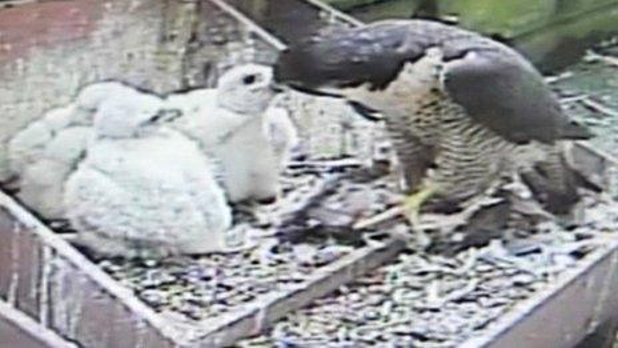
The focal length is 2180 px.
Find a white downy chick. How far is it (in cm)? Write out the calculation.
Position in the image: (144, 187)
Opposite edges: (95, 118), (204, 252)
Size in the image = sqrt((204 - 95)**2 + (252 - 118)**2) = 173 px
Physical size ~ 20.0 cm
Distance from the camera = focal length * physical size / size in the image = 2180 * 20.0 / 173 = 252.0 cm
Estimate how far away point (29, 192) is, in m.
2.57
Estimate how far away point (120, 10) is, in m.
2.85
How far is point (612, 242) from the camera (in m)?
2.76
